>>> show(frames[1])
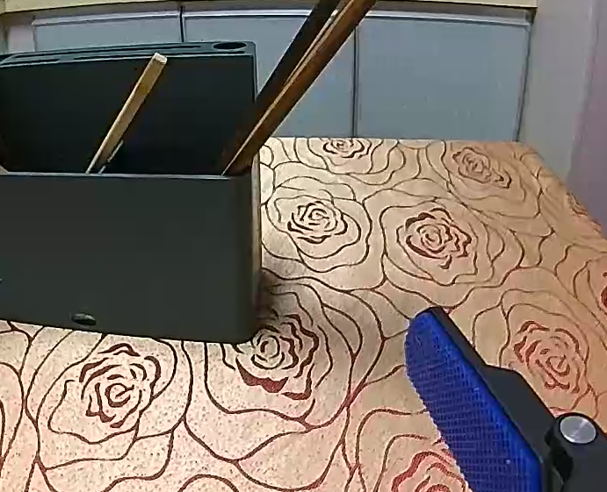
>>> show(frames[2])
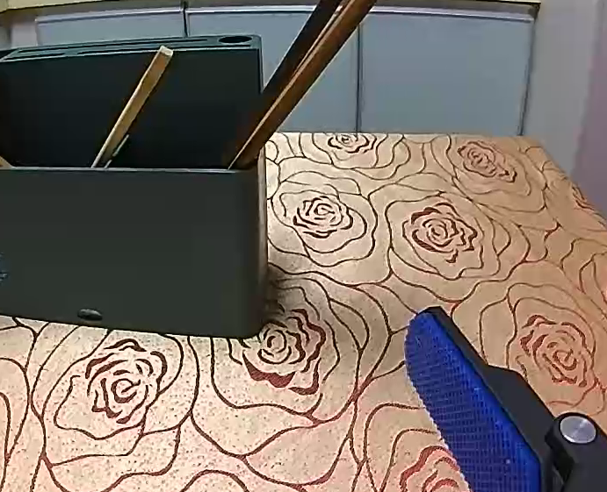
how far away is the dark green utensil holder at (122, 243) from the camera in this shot 28.2 cm
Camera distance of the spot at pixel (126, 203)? 26.7 cm
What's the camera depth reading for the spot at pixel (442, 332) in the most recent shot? 11.0 cm
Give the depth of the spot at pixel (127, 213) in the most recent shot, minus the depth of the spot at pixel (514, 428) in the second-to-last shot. 19.0 cm
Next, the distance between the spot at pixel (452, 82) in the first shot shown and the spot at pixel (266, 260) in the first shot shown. 84.3 cm
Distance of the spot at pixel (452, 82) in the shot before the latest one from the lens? 108.0 cm
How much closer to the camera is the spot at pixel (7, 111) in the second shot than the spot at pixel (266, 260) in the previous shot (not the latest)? 11.8 cm
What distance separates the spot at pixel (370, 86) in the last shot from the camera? 109.9 cm
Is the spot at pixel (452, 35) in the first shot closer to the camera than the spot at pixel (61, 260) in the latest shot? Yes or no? no
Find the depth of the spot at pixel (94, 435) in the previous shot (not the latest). 25.7 cm
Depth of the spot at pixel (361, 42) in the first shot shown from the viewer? 104.6 cm
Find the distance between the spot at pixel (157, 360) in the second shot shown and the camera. 30.4 cm
